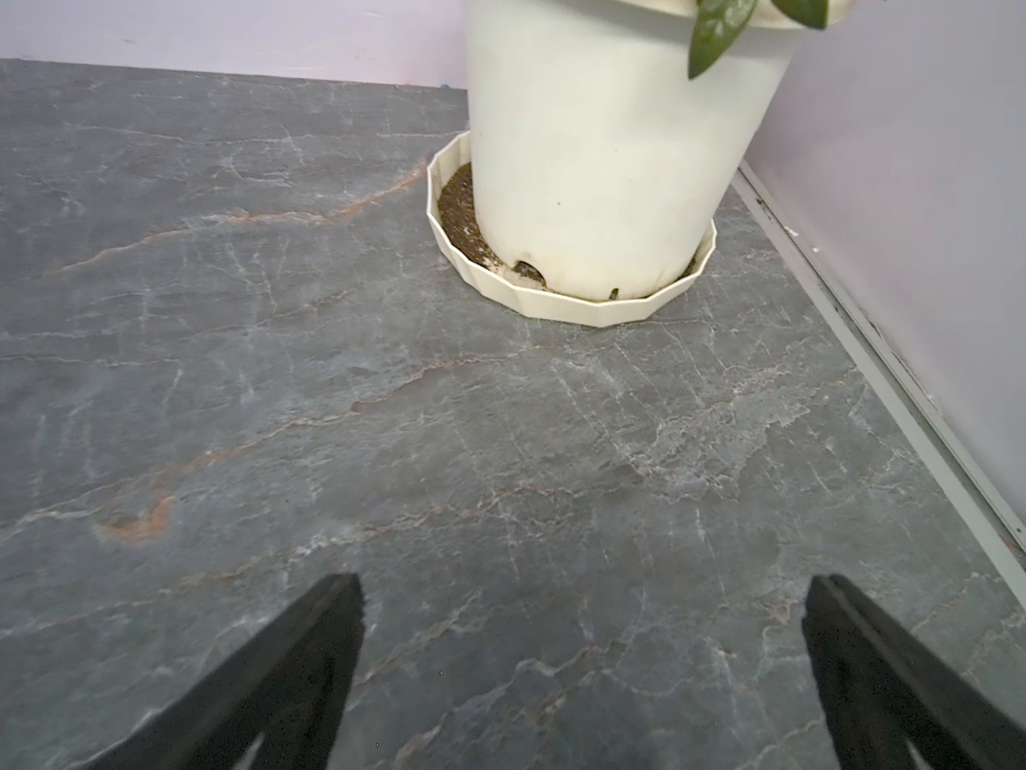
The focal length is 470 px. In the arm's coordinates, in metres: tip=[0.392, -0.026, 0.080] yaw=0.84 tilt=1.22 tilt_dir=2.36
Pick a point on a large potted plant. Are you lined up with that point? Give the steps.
Large potted plant: pixel (603, 146)
Going straight down, the gripper lands at: (548, 674)
Offset right in the picture ≈ 0.002 m
Offset up in the picture ≈ 0.128 m
Picture right, in the arm's axes = (cos(yaw), sin(yaw)) = (cos(0.84), sin(0.84)) = (0.667, 0.745)
Picture up, in the arm's axes = (-sin(yaw), cos(yaw)) = (-0.745, 0.667)
Move = offset right · picture right + offset up · picture up = 0.002 · (0.667, 0.745) + 0.128 · (-0.745, 0.667) = (-0.094, 0.087) m
New position = tip + move = (0.392, -0.026) + (-0.094, 0.087) = (0.298, 0.061) m
Length of the move = √((-0.094)² + 0.087²) = 0.128 m
Lined up (within 0.02 m)? 0.128 ≥ 0.02, so no
